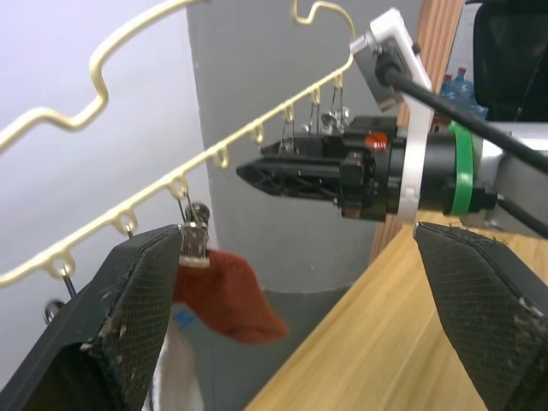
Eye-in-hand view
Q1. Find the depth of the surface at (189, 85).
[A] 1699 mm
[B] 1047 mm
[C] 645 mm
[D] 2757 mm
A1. [B] 1047 mm

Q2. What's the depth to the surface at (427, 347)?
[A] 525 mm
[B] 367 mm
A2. [B] 367 mm

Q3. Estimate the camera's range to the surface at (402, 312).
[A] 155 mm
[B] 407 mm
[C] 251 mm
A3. [B] 407 mm

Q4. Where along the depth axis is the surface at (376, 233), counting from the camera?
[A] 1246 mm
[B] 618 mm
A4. [B] 618 mm

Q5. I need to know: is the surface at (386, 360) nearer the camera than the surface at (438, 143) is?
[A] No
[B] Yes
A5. [A] No

